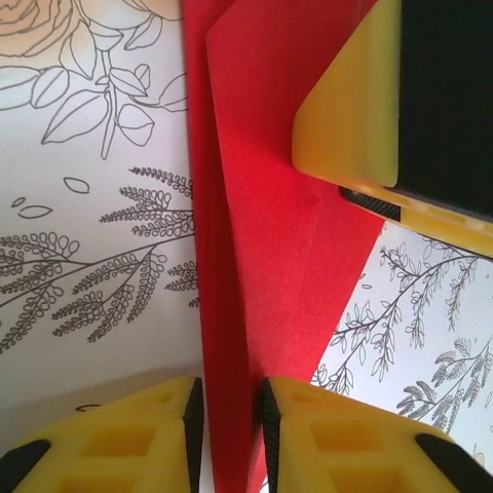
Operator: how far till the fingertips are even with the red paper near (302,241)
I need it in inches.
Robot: About 1.5 in.
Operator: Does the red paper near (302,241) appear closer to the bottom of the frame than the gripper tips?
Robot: No.
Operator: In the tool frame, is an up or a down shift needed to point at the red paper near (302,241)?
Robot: Shift up.
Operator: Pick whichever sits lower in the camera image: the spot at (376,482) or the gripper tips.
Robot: In the camera image, the spot at (376,482) appears lower than the gripper tips.
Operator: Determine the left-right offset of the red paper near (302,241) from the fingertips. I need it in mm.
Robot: About 21 mm right.
